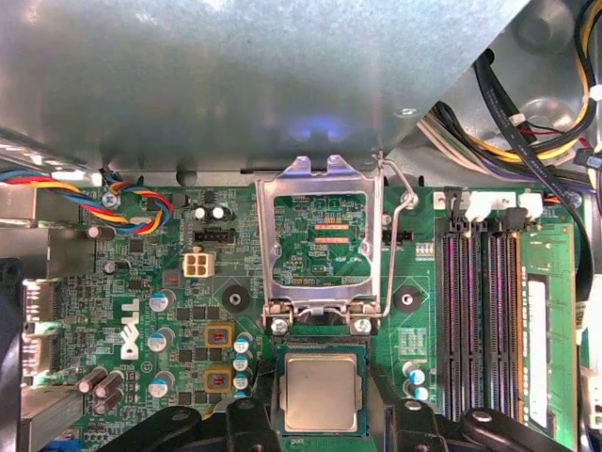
closer to viewer the point at [258, 123] vs the point at [52, 432]: the point at [258, 123]
dist the point at [427, 73] to the point at [429, 277]: 11 cm
viewer distance to the point at [350, 186]: 14 cm
closer one (the point at [429, 277], the point at [427, 73]): the point at [427, 73]
